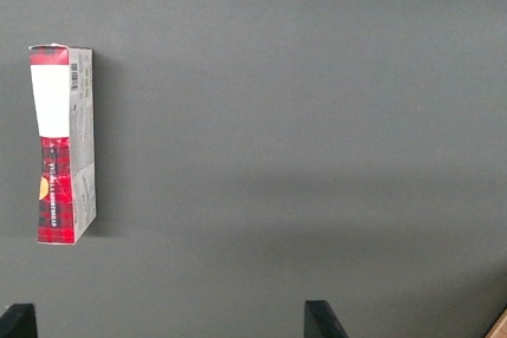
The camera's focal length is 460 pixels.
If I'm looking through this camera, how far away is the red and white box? Depth: 43.9 centimeters.
